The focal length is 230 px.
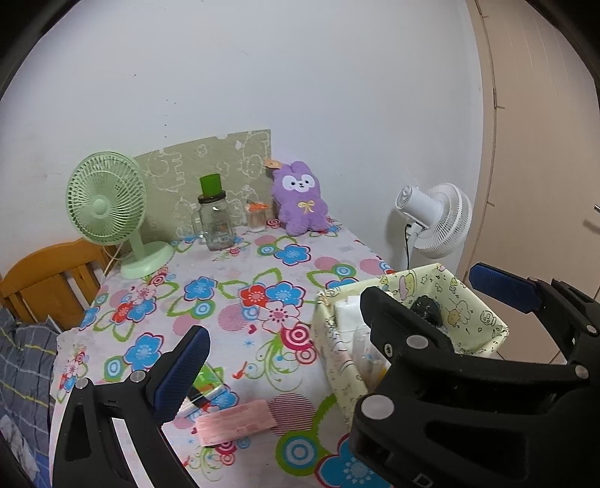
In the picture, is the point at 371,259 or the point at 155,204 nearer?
the point at 371,259

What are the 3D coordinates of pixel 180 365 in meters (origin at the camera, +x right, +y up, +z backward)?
(-0.051, -0.043, -0.080)

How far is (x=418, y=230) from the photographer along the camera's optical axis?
0.75m

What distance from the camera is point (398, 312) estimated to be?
8.2cm

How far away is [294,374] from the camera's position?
0.909 feet

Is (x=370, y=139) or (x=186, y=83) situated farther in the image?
(x=370, y=139)

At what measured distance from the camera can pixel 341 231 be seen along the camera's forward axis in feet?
2.04

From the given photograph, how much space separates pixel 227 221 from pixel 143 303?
28.3 cm

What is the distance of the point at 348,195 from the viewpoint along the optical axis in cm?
77.6

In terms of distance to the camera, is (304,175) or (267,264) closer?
(267,264)

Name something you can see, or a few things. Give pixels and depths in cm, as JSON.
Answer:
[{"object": "pen", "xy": [204, 398], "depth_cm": 22.7}, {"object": "pink paper slip", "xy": [236, 420], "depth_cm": 21.0}]

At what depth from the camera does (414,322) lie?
0.07 metres

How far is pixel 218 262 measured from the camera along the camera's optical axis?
0.52m

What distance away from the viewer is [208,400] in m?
0.23

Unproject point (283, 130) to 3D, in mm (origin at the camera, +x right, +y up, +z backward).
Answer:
(-57, 389, -599)

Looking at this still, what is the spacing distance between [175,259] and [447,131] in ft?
3.81

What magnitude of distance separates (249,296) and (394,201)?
0.71 m

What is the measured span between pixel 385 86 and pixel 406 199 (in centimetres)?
42.2
